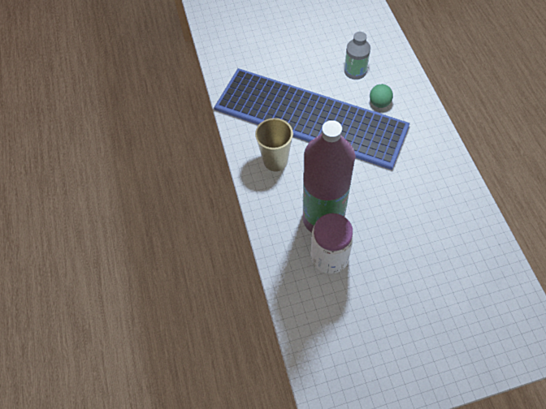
Measured from the camera, the bottle at pixel (327, 174) is eighty-six centimetres away.
The camera depth at the cup at pixel (274, 138) is one hundred fourteen centimetres.
The segment joining the keyboard at pixel (310, 114) and the cup at pixel (274, 138) has a length of thirteen centimetres.
Straight-line distance, the bottle at pixel (327, 174) to the surface at (456, 114): one hundred sixty-six centimetres.
Depth-wise, the surface at (456, 114) exceeds the surface at (262, 135) by one hundred twenty-one centimetres.
